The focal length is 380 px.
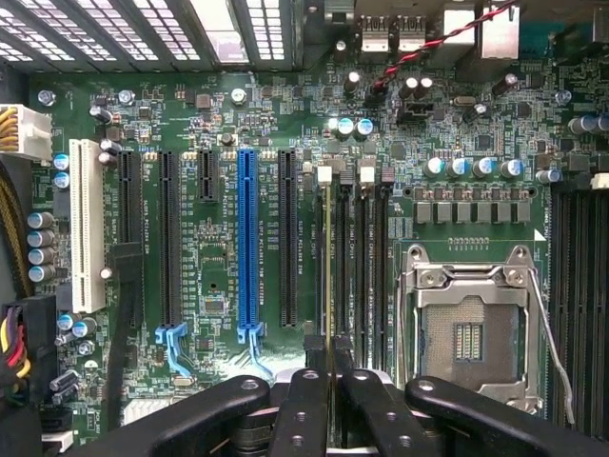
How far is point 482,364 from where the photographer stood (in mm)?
198

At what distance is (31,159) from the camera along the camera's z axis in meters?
0.19

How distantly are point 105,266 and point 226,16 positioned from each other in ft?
0.44

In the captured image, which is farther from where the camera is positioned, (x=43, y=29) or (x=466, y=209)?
(x=466, y=209)

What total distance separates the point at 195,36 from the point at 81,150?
0.08 m

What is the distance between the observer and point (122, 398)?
19.9cm

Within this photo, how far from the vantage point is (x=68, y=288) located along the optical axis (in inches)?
7.64

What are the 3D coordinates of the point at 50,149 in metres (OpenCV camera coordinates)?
(-0.132, -0.044, 0.194)

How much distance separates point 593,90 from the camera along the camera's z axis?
198mm

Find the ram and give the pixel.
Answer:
(328,276)

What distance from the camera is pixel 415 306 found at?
7.67 inches

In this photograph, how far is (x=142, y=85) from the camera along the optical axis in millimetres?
195

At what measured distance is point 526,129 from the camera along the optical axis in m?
0.20

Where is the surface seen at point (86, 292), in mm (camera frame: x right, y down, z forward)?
(-107, 29, 184)

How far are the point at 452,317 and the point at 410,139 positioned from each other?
3.80 inches

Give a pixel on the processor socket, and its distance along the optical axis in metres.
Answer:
[468, 328], 0.198 metres

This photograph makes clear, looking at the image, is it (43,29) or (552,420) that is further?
(552,420)

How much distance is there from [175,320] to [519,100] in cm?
21.4
